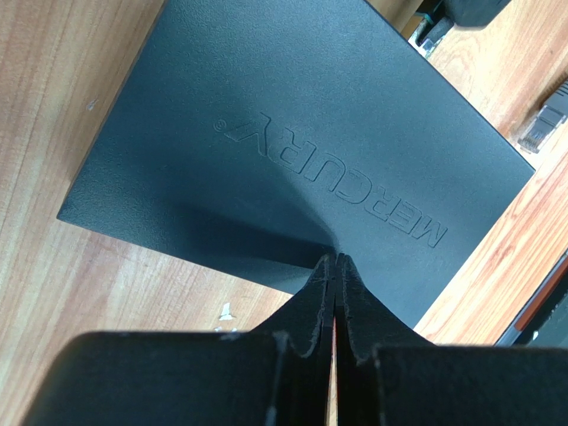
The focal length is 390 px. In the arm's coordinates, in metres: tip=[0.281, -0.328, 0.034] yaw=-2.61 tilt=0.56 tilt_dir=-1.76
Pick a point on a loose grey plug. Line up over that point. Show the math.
Loose grey plug: pixel (550, 108)
Where the gripper would land: (312, 233)
Error right in the picture ~ 0.126 m
Error up in the picture ~ 0.047 m
Picture right, in the arm's axes = (cos(yaw), sin(yaw)) = (cos(-2.61), sin(-2.61)) = (-0.862, -0.507)
Picture up, in the arm's axes = (-sin(yaw), cos(yaw)) = (0.507, -0.862)
Move = error right * picture right + error up * picture up = 0.126 * (-0.862, -0.507) + 0.047 * (0.507, -0.862) = (-0.085, -0.104) m
Goal = tip + move = (0.281, -0.328) + (-0.085, -0.104) = (0.196, -0.432) m
Distance to move = sqrt((-0.085)**2 + (-0.104)**2) = 0.134 m
Lined up already (within 0.02 m)? 0.134 >= 0.02, so no
